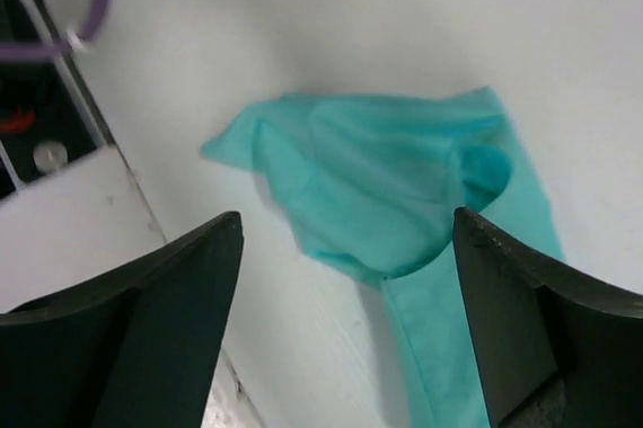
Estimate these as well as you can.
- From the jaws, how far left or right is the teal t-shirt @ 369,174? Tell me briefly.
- Maybe 11 millimeters right.
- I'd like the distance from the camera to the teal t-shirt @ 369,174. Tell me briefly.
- Around 389 millimeters.
